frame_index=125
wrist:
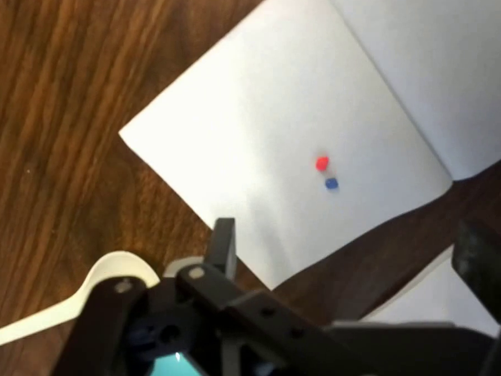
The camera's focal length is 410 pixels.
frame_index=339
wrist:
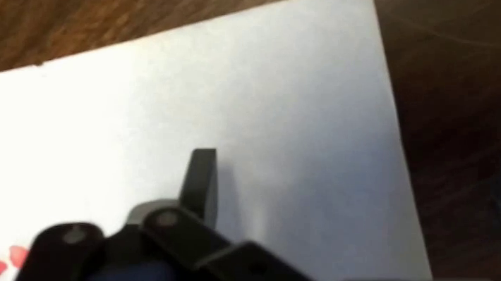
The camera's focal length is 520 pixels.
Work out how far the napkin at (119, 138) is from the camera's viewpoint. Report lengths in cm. About 18.6 centimetres
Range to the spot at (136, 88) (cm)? About 18.1 centimetres
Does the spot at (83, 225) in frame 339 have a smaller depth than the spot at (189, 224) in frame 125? Yes
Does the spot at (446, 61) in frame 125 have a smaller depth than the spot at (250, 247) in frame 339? No
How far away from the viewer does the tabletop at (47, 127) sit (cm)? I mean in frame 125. About 20.5 centimetres
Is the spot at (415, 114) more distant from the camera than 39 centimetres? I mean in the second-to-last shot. No
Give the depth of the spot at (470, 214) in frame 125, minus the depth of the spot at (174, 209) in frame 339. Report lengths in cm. 8.5 centimetres
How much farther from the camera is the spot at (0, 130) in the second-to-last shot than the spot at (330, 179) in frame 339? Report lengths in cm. 3.1 centimetres
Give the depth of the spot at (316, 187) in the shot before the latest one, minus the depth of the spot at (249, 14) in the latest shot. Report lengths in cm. 3.7 centimetres
